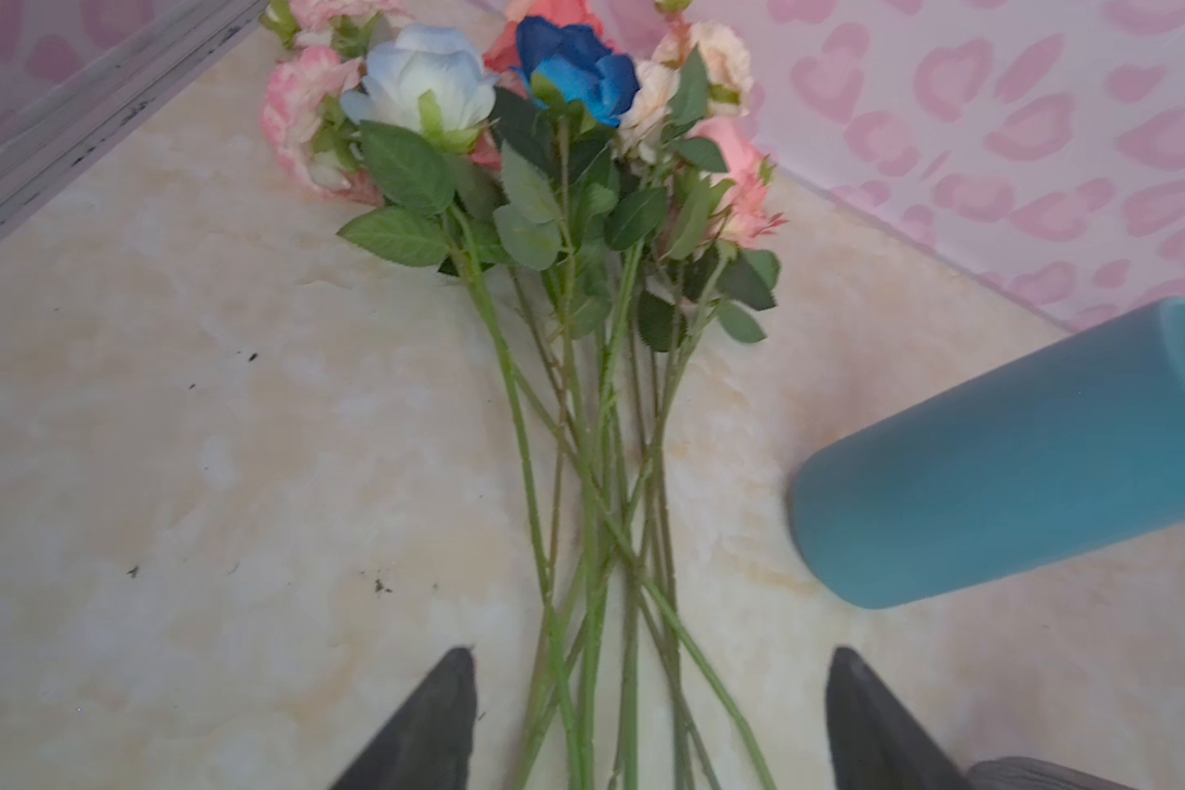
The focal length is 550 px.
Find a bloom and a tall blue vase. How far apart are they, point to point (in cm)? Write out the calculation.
Bloom: pixel (566, 53), depth ≈ 30.7 cm
Tall blue vase: pixel (1139, 425), depth ≈ 19.4 cm
Difference across the image ≈ 28.6 cm
Depth difference = 30.7 - 19.4 = 11.3 cm
Distance = √(difference across the image² + depth difference²) = √(28.6² + 11.3²) = 30.8 cm
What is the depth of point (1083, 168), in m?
0.491
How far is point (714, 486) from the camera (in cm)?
35.2
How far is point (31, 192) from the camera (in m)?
0.295
